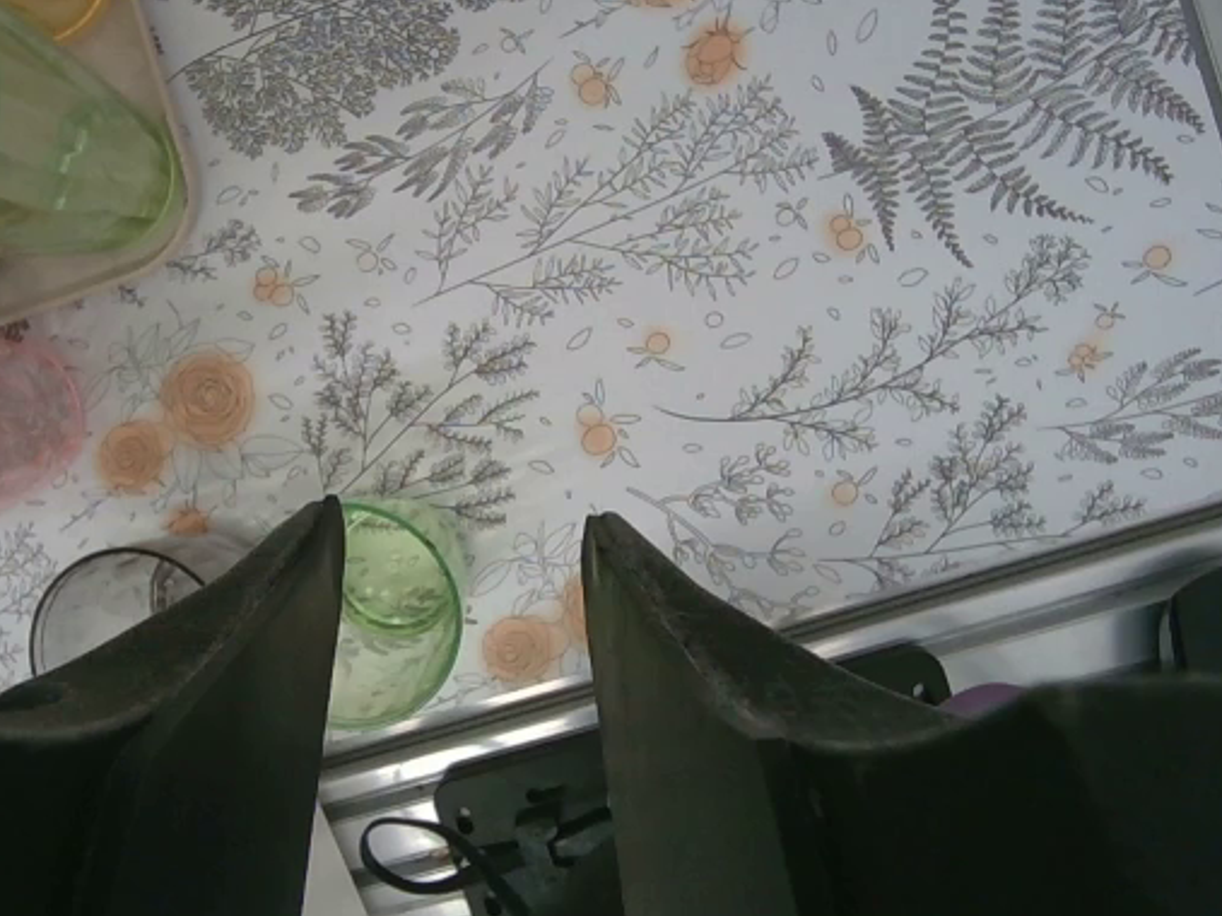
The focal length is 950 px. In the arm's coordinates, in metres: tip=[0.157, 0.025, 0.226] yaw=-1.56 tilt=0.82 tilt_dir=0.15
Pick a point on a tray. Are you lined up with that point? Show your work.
Tray: at (25, 285)
Where the gripper would land, going straight down: (553, 426)
Gap right in the picture ≈ -0.215 m
Gap up in the picture ≈ 0.054 m
Picture right, in the arm's axes = (cos(yaw), sin(yaw)) = (cos(-1.56), sin(-1.56)) = (0.011, -1.000)
Picture up, in the arm's axes = (-sin(yaw), cos(yaw)) = (1.000, 0.011)
Move = gap right * picture right + gap up * picture up = -0.215 * (0.011, -1.000) + 0.054 * (1.000, 0.011) = (0.052, 0.216) m
Goal = tip + move = (0.157, 0.025) + (0.052, 0.216) = (0.209, 0.241) m
Length of the move = sqrt(0.052^2 + 0.216^2) = 0.222 m
Lined up (within 0.02 m)? 0.222 >= 0.02, so no
